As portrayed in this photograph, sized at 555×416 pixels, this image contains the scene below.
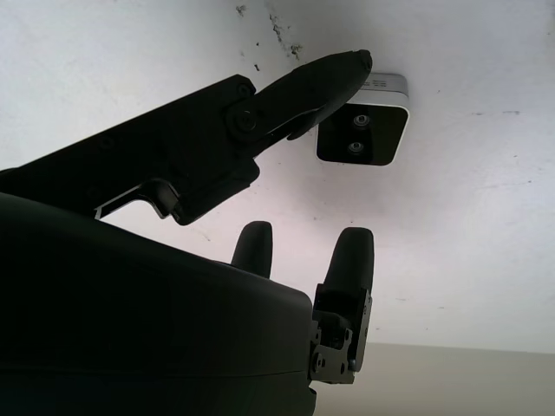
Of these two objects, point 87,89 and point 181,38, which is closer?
point 181,38

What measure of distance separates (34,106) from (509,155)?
0.303 meters

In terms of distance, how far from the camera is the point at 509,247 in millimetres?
286

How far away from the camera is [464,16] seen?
0.139 metres

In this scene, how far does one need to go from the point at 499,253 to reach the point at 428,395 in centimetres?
49.2

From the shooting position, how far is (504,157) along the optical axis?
19.9 cm

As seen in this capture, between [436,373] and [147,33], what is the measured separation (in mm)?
746

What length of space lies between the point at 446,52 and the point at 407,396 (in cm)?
70.5

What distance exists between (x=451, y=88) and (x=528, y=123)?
0.047 metres

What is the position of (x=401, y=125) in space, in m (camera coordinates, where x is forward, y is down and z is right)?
(0.167, -0.041, 0.058)

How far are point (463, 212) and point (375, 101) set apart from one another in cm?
14.4

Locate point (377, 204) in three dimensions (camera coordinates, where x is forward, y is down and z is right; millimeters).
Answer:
(264, -3, 72)

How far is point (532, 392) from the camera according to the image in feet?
1.934

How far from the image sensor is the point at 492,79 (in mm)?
159

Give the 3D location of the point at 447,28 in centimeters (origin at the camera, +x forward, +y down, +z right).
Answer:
(14.4, -7.7, 6.9)

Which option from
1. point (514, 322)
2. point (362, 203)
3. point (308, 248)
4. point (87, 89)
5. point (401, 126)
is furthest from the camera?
point (514, 322)

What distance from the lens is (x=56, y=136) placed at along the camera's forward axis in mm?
249

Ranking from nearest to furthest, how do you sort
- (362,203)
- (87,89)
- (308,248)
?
(87,89), (362,203), (308,248)

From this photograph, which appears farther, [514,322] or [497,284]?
[514,322]

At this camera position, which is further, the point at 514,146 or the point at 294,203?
the point at 294,203

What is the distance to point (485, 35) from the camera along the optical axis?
0.143m

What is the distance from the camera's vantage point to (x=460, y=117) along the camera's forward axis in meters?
0.180

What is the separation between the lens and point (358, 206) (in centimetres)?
26.9
